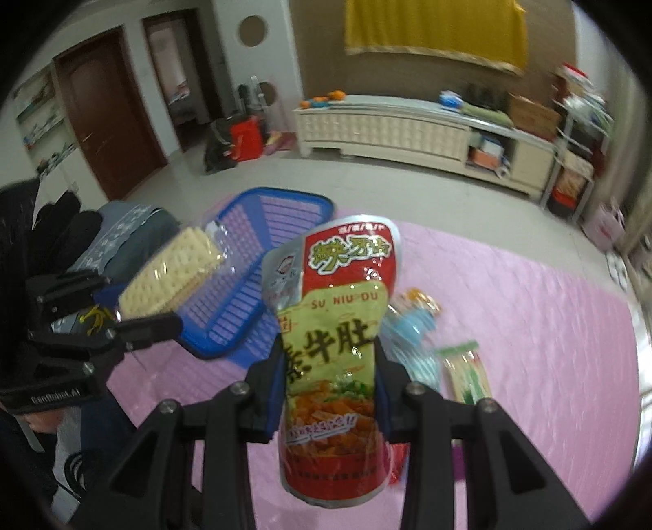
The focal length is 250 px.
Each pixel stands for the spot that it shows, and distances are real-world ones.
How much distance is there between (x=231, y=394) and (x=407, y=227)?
1.509 ft

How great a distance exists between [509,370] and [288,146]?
6.881ft

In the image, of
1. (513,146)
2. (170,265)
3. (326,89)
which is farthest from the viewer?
(326,89)

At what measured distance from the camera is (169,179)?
76.63 inches

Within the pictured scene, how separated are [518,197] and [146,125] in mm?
3425

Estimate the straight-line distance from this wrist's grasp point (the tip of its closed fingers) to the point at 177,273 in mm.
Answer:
114

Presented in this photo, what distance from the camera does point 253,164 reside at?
5.754ft

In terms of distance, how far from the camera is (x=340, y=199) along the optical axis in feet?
4.251

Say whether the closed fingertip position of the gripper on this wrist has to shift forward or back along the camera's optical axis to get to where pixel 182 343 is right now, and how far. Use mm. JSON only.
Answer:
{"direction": "forward", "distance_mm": 92}

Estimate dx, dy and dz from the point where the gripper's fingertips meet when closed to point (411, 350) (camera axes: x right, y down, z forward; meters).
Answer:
(0.097, 0.048, 0.141)

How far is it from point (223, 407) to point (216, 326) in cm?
34.9

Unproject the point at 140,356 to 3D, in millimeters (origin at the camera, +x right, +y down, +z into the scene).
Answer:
(-342, 146, 347)

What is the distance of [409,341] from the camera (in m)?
0.269

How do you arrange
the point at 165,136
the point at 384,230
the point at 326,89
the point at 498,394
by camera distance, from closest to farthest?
the point at 384,230, the point at 498,394, the point at 326,89, the point at 165,136

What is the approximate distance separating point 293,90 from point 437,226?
1538 mm

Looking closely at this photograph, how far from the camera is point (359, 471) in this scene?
77 mm

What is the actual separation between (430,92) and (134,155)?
9.591 ft

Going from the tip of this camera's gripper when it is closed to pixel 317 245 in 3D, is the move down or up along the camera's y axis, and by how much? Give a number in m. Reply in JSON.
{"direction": "up", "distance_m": 0.052}

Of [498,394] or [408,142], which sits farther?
[408,142]

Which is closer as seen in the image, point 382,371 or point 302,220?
point 382,371

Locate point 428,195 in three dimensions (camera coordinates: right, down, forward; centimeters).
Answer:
(55.4, -44.9, 124.6)

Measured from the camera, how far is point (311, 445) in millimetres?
82

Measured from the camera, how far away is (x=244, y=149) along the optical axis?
1.741m

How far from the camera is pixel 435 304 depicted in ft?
1.158

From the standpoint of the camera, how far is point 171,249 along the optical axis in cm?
15.8

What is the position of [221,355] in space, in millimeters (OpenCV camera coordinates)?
(-99, 73, 211)

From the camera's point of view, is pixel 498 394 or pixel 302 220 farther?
pixel 302 220
